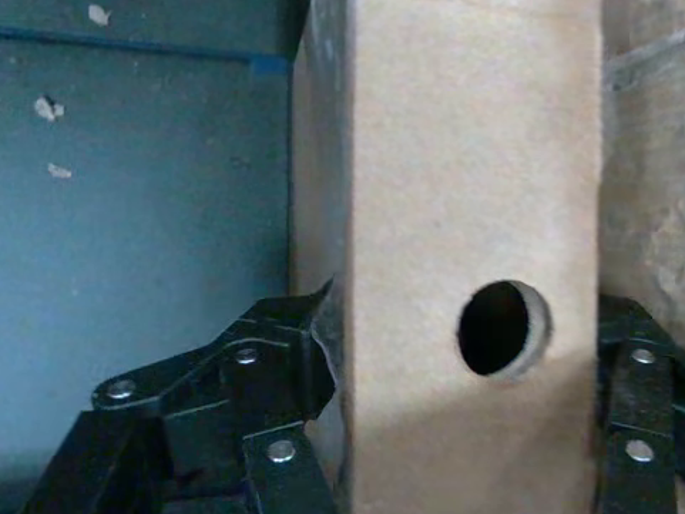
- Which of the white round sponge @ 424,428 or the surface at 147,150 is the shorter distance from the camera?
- not in this picture
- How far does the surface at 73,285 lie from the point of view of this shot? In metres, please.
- 0.252 metres
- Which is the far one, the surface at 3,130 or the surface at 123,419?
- the surface at 3,130
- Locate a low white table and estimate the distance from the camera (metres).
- can't see any low white table
